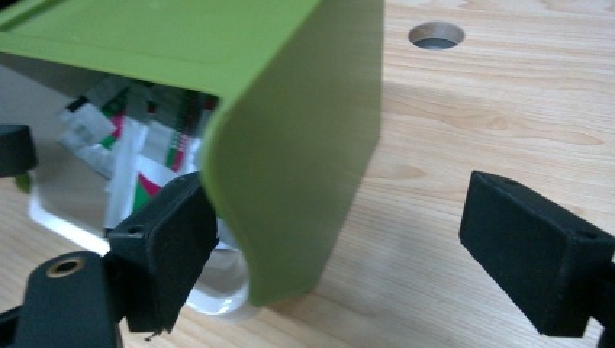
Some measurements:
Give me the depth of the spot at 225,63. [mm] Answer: 80 mm.
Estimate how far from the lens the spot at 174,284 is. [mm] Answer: 70 mm.
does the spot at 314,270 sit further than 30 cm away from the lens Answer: No.
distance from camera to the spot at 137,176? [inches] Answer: 5.6 in.
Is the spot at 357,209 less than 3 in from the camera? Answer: No.
